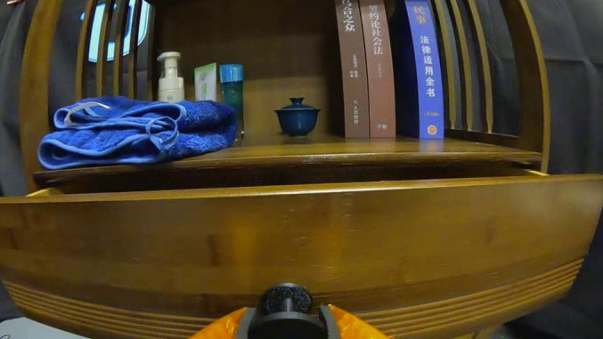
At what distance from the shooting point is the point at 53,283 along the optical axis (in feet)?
0.455

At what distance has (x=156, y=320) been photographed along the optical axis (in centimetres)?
14.4

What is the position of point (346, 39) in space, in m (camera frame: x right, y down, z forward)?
(0.066, -0.215, 0.377)

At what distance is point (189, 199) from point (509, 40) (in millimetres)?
1001

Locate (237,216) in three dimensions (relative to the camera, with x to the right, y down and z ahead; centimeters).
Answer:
(-3.2, 2.7, 14.0)

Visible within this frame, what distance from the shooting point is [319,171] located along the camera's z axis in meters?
0.211

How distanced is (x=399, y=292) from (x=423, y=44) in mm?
381

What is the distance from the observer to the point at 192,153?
0.792 feet

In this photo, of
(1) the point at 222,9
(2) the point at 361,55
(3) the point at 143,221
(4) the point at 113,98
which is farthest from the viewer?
(1) the point at 222,9

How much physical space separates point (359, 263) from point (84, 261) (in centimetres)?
17.0

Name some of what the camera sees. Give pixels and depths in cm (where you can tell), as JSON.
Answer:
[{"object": "round dark drawer knob", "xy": [285, 327], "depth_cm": 10.7}, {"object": "folded blue towel", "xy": [134, 132], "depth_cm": 21.5}, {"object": "teal container", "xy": [231, 91], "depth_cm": 43.8}, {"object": "white pump bottle", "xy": [169, 77], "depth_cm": 42.3}, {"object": "lidded blue teacup", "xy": [296, 117], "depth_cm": 43.8}, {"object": "countertop", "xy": [337, 150]}]

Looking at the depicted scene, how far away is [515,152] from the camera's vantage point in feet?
0.761

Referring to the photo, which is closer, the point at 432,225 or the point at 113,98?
the point at 432,225

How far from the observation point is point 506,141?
285 mm

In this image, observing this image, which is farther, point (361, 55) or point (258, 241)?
point (361, 55)

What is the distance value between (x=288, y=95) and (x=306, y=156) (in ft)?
1.222

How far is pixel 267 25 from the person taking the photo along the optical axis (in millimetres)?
518

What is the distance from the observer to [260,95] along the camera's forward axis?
0.541 m
